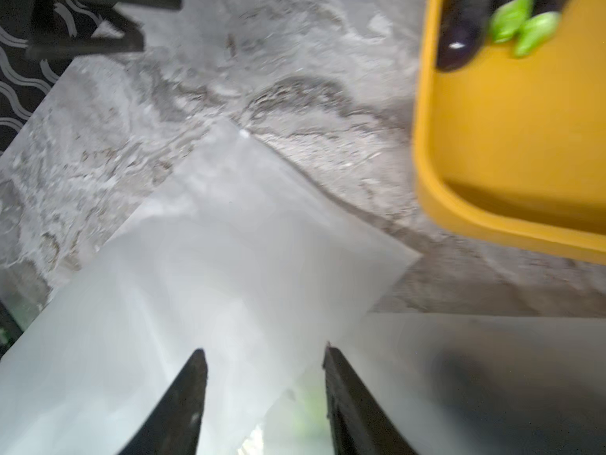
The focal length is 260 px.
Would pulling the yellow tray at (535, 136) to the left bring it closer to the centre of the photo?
yes
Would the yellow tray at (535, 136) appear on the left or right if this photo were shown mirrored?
left
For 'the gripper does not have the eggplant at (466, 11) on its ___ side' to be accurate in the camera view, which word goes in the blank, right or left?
left
